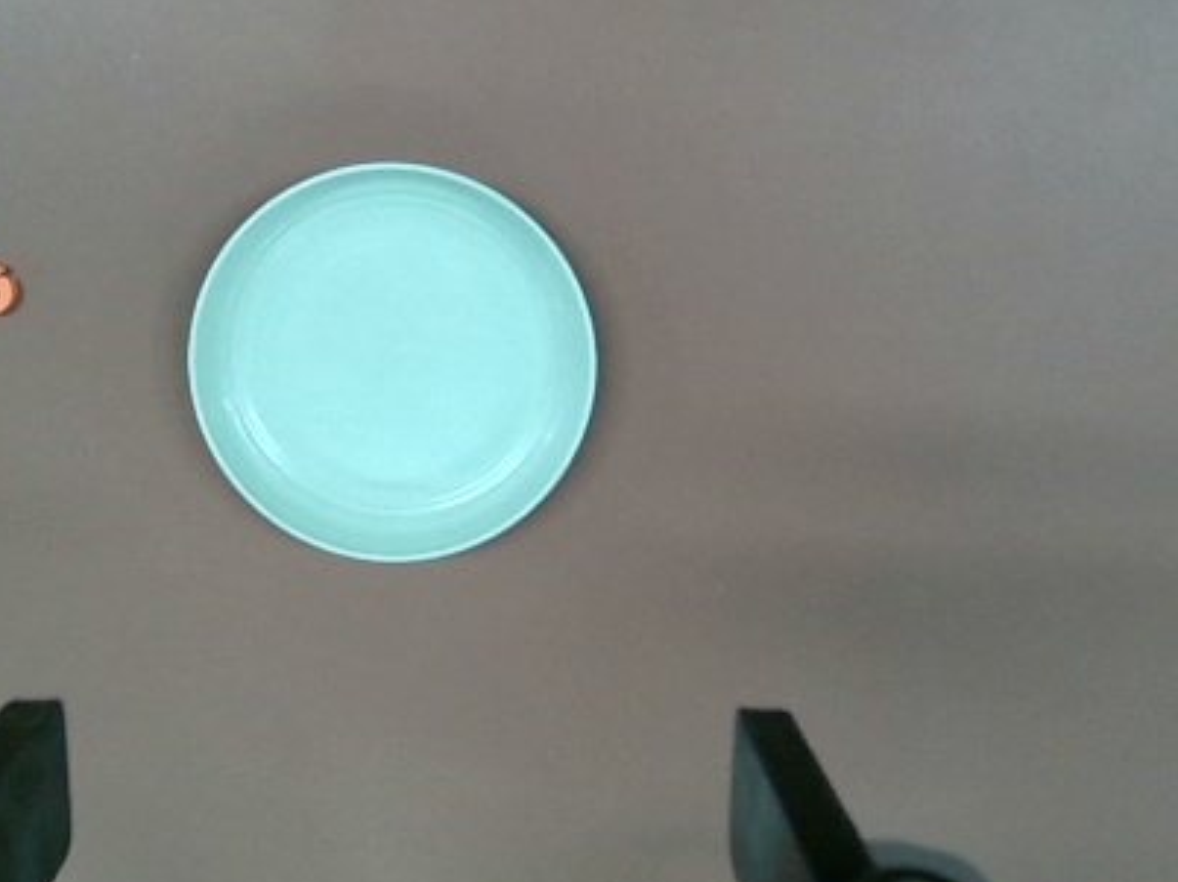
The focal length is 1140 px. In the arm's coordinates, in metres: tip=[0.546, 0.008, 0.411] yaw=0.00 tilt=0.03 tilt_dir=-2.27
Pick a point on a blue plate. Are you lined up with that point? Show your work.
Blue plate: at (391, 323)
Spot straight below the gripper: (471, 326)
Offset right in the image ≈ -0.040 m
Offset up in the image ≈ 0.001 m
Image right, in the arm's axes = (cos(yaw), sin(yaw)) = (cos(0.00), sin(0.00)) = (1.000, 0.000)
Image up, in the arm's axes = (-sin(yaw), cos(yaw)) = (0.000, 1.000)
Move = offset right * image right + offset up * image up = -0.040 * (1.000, 0.000) + 0.001 * (0.000, 1.000) = (-0.040, 0.001) m
Goal = tip + move = (0.546, 0.008) + (-0.040, 0.001) = (0.506, 0.009) m
Length of the move = sqrt((-0.040)^2 + 0.001^2) = 0.040 m
Lined up (within 0.02 m)? 0.040 >= 0.02, so no
